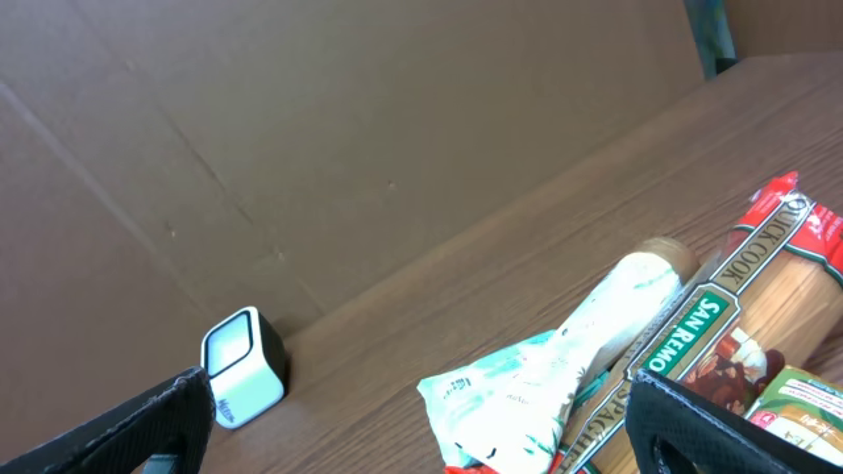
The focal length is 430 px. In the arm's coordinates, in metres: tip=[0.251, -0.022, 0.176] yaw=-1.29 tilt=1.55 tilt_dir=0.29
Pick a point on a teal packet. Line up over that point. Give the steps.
Teal packet: pixel (455, 390)
Where the gripper would land: below the image
Gap right in the image ≈ -0.063 m
Gap up in the image ≈ 0.164 m
Image right, in the arm's axes = (cos(yaw), sin(yaw)) = (cos(-1.29), sin(-1.29)) = (0.277, -0.961)
Image up, in the arm's axes = (-sin(yaw), cos(yaw)) = (0.961, 0.277)
Move = gap right × image right + gap up × image up = -0.063 × (0.277, -0.961) + 0.164 × (0.961, 0.277) = (0.140, 0.106) m
Target = tip + move = (0.251, -0.022) + (0.140, 0.106) = (0.391, 0.084) m
Distance to move = √(0.140² + 0.106²) = 0.176 m
Lined up before moving (within 0.02 m)? 0.176 ≥ 0.02, so no
